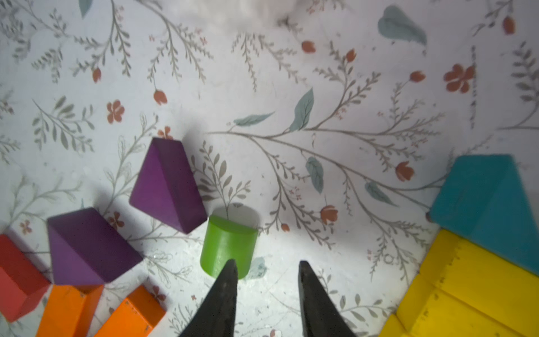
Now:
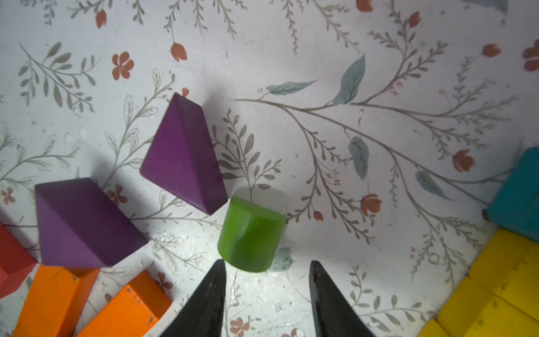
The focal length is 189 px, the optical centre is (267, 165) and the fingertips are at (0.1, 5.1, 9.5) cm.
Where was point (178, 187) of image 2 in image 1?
[160, 213]
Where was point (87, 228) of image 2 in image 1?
[91, 251]
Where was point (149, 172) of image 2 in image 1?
[136, 201]
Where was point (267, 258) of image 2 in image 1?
[244, 268]
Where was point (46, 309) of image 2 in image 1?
[59, 324]
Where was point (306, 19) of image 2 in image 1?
[262, 62]
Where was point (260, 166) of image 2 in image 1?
[233, 188]
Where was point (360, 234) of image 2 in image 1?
[322, 241]
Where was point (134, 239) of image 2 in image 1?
[131, 257]
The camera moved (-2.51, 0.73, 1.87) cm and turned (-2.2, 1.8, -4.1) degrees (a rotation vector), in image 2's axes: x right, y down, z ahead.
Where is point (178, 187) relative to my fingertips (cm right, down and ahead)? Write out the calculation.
Match in image 1: (160, 213)
Lens distortion: small
Corrected for the turn = (160, 213) rotated by (2.2, -1.8, 4.1) degrees = (150, 198)
Shift in x = 150 − 178 = -28 px
Pixels from centre = 150 − 267 = -117 px
Depth = (focal length × move right − pixels from centre × move ahead) / shift = (189 × (-2.51) − (-117) × 1.87) / (-28) = (-474.39 − (-218.79)) / (-28) = -255.6 / (-28) = 9.1 cm
Right of the camera = (x − centre x) × depth / focal length = (178 − 267) × 9.1 / 189 = -4.3 cm
Down from the camera = (y − centre y) × depth / focal length = (187 − 165) × 9.1 / 189 = 1.1 cm
Offset = (right, down, depth) − fingertips = (-4.3, 1.1, 9.1) − (0.1, 5.1, 9.5) = (-4.4, -4.0, -0.4) cm
If I closed now, would that point be between the fingertips? no
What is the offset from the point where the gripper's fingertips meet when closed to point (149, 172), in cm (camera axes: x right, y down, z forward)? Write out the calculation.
Match in image 1: (136, 201)
Lens distortion: small
Corrected for the turn = (136, 201) rotated by (2.2, -1.8, 4.1) degrees = (126, 184)
Shift in x = 126 − 149 = -23 px
Pixels from centre = 126 − 267 = -141 px
Depth = (focal length × move right − pixels from centre × move ahead) / shift = (189 × (-2.51) − (-141) × 1.87) / (-23) = (-474.39 − (-263.67)) / (-23) = -210.72 / (-23) = 9.2 cm
Right of the camera = (x − centre x) × depth / focal length = (149 − 267) × 9.2 / 189 = -5.7 cm
Down from the camera = (y − centre y) × depth / focal length = (172 − 165) × 9.2 / 189 = 0.3 cm
Offset = (right, down, depth) − fingertips = (-5.7, 0.3, 9.2) − (0.1, 5.1, 9.5) = (-5.8, -4.8, -0.3) cm
If I closed now, would that point be between the fingertips? no
